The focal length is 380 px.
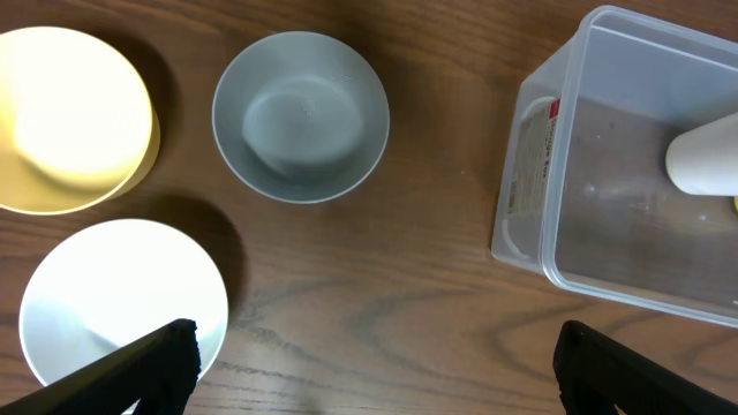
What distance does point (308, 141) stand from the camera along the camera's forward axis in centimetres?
30.0

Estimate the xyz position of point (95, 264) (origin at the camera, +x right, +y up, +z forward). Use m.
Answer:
(-0.193, -0.039, 0.258)

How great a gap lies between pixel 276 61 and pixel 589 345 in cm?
26.6

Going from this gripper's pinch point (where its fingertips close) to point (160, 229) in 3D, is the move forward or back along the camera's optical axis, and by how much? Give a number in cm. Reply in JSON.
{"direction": "forward", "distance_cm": 14.7}

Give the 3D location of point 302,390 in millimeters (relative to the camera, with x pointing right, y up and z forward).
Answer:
(-53, -141, 288)

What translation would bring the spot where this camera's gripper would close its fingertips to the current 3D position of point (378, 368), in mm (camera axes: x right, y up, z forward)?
(7, -94, 203)

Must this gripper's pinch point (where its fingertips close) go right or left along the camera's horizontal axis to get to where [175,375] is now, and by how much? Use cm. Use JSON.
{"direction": "left", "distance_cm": 4.4}

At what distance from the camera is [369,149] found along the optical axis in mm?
283

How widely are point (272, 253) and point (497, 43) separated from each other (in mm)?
266

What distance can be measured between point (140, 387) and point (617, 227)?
0.378 metres

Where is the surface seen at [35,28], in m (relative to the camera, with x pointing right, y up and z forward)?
(-0.210, 0.112, 0.232)

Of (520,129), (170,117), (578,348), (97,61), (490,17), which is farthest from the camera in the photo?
(490,17)

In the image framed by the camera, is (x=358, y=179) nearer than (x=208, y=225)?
Yes

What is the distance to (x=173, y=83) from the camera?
28.8 cm

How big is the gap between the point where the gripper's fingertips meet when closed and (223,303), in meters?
0.182

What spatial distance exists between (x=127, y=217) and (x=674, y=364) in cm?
48.2

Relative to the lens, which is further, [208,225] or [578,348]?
[208,225]

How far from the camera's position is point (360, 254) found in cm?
30.2

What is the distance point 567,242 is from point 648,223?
0.280 feet

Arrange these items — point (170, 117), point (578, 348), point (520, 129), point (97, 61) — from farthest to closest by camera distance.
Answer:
1. point (520, 129)
2. point (170, 117)
3. point (97, 61)
4. point (578, 348)

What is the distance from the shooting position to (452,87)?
323mm

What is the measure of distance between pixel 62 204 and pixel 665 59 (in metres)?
0.435

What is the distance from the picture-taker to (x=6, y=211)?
0.867ft

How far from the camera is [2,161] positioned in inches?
10.03

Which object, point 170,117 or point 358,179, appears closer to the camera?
point 358,179

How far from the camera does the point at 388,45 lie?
31.7cm

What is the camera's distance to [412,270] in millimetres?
307
